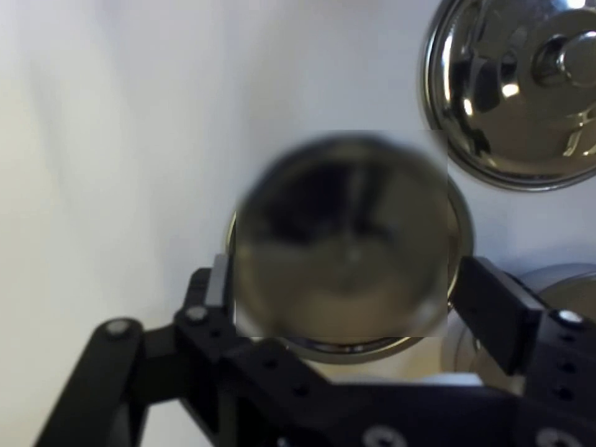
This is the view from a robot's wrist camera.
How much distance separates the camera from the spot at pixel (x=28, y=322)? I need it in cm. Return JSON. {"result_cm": 19.2}
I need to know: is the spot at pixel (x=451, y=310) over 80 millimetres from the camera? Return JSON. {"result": true}
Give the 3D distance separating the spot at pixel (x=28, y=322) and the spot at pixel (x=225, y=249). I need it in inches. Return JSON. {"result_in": 3.7}
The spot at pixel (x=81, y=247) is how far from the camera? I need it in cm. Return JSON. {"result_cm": 18.4}
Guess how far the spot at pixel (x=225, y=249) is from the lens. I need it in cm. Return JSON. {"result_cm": 18.5}
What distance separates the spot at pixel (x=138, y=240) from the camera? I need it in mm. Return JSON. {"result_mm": 185}
